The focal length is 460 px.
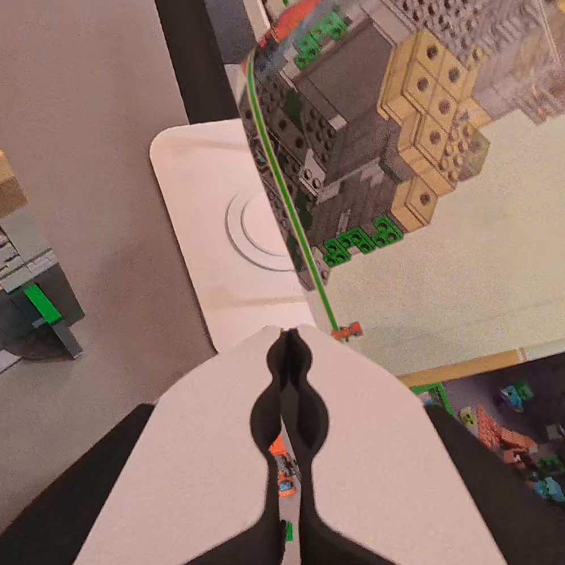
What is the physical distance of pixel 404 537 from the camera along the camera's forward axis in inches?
2.48

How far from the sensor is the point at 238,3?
0.522m

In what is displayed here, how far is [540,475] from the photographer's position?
24.0 cm

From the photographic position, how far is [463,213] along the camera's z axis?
15.4 cm

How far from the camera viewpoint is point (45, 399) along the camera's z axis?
0.310 meters

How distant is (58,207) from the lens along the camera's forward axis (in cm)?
37.9
